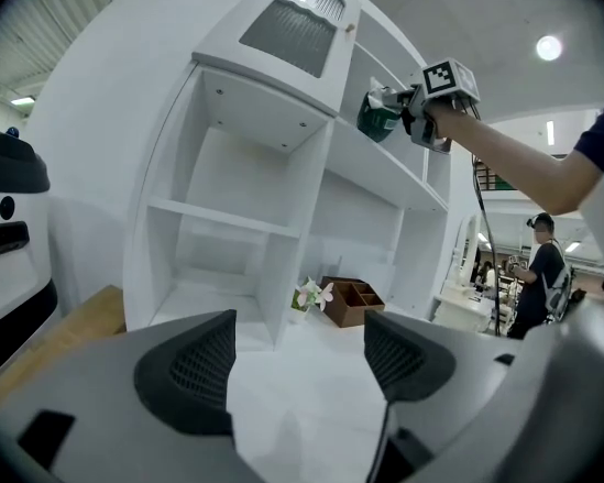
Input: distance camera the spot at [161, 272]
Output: 0.290 metres
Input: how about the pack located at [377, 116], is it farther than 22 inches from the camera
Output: no
